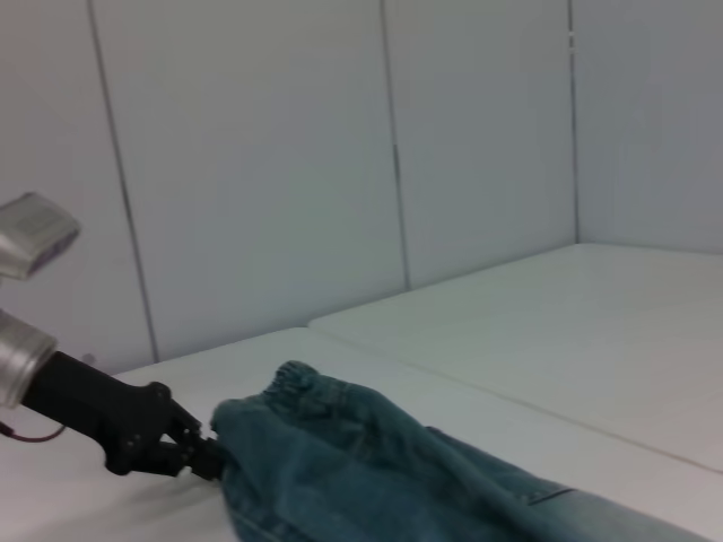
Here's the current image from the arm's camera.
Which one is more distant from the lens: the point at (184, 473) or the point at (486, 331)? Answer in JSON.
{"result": "point at (486, 331)"}
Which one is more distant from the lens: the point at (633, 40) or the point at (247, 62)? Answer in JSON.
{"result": "point at (633, 40)"}
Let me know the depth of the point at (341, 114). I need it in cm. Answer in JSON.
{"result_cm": 90}
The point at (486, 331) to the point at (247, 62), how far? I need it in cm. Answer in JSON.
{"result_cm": 43}
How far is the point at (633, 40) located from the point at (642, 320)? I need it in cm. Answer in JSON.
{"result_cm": 47}
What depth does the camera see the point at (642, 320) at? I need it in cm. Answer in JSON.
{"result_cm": 79}
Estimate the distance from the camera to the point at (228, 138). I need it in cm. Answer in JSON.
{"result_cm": 83}
